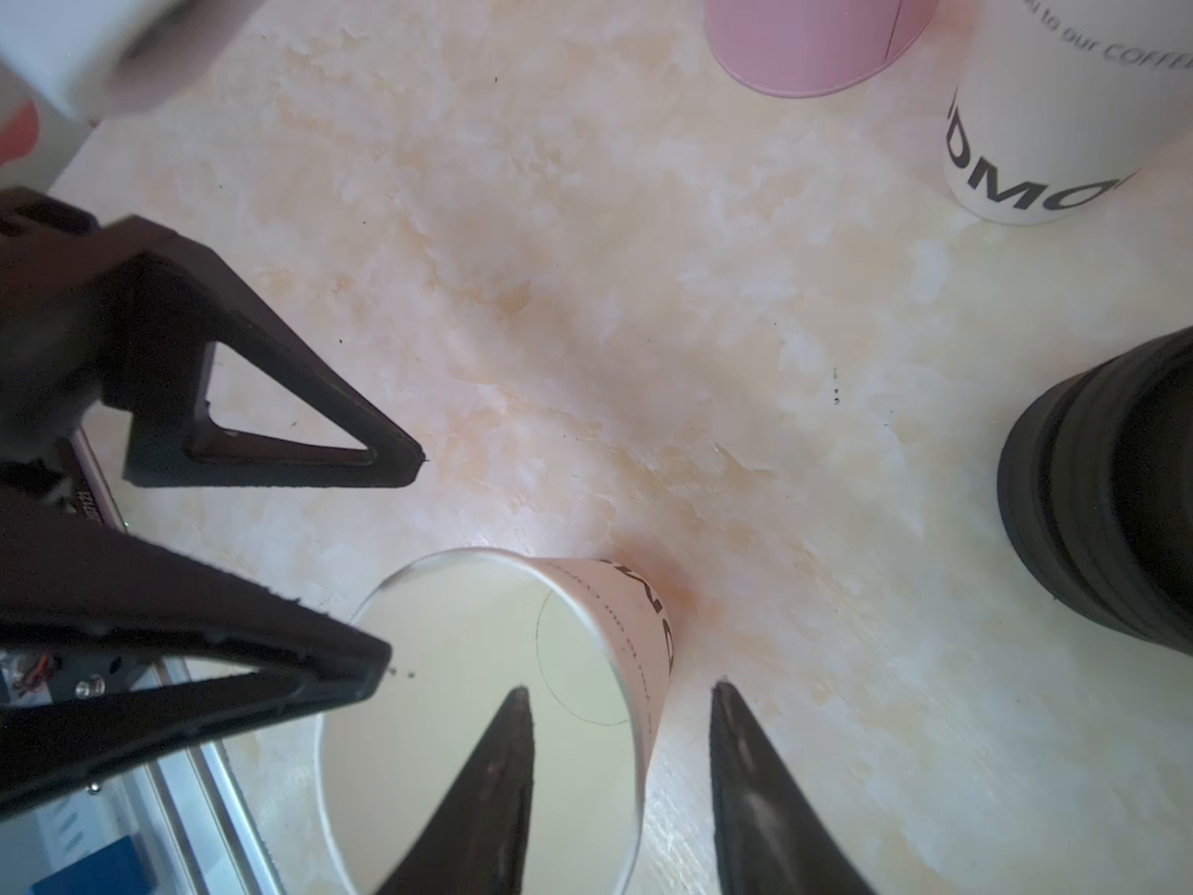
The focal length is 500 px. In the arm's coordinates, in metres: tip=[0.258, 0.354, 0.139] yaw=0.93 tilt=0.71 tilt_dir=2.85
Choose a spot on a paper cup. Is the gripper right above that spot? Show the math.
Paper cup: pixel (1091, 79)
Spot straight below the gripper: (639, 680)
Gap right in the image ≈ 0.115 m
Gap up in the image ≈ 0.137 m
Image right, in the arm's axes = (cos(yaw), sin(yaw)) = (cos(0.93), sin(0.93)) = (0.598, 0.802)
Image up, in the arm's axes = (-sin(yaw), cos(yaw)) = (-0.802, 0.598)
Move = gap right * image right + gap up * image up = 0.115 * (0.598, 0.802) + 0.137 * (-0.802, 0.598) = (-0.041, 0.174) m
Target = tip + move = (0.258, 0.354) + (-0.041, 0.174) = (0.217, 0.528) m
Distance to move = sqrt((-0.041)^2 + 0.174^2) = 0.179 m
Lined up (within 0.02 m)? 0.179 >= 0.02, so no
